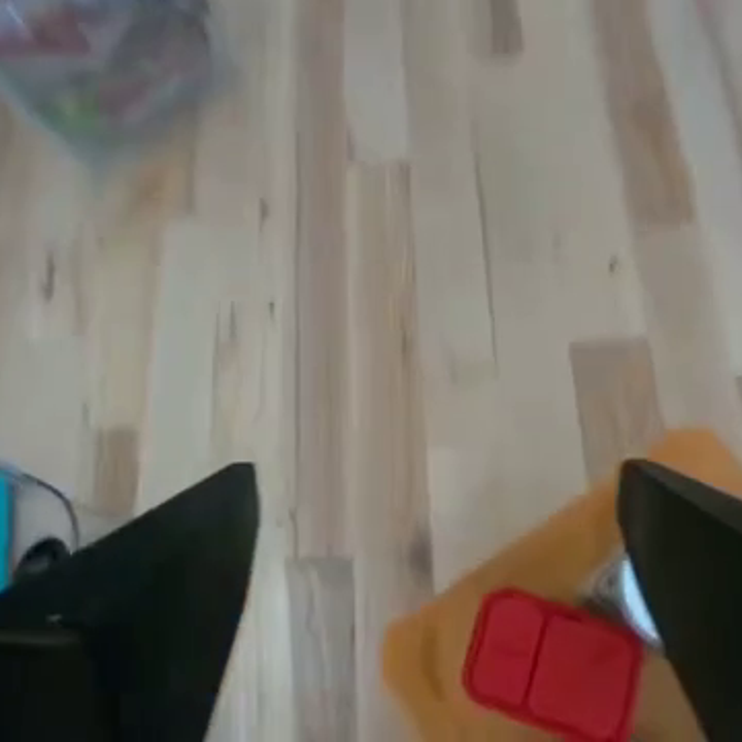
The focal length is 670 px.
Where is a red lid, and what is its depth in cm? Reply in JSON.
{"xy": [549, 660], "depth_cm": 26.2}
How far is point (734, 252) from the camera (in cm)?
39.6
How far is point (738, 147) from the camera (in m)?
0.420
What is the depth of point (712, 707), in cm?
8.3
